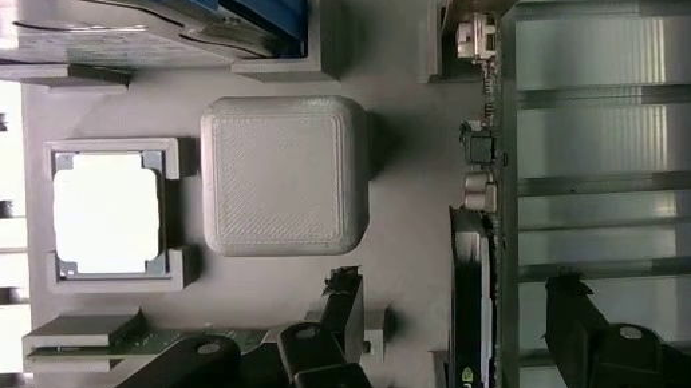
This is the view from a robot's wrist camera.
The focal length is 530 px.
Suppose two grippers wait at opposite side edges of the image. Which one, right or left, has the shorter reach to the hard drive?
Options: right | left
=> left
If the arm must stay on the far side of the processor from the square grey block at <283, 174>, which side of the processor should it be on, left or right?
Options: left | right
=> left
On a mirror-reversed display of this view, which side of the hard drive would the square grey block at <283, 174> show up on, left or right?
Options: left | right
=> left
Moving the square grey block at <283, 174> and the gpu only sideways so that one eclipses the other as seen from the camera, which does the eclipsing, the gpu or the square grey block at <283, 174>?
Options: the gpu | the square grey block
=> the square grey block
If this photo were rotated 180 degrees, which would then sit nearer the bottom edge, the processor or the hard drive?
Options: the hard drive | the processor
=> the hard drive
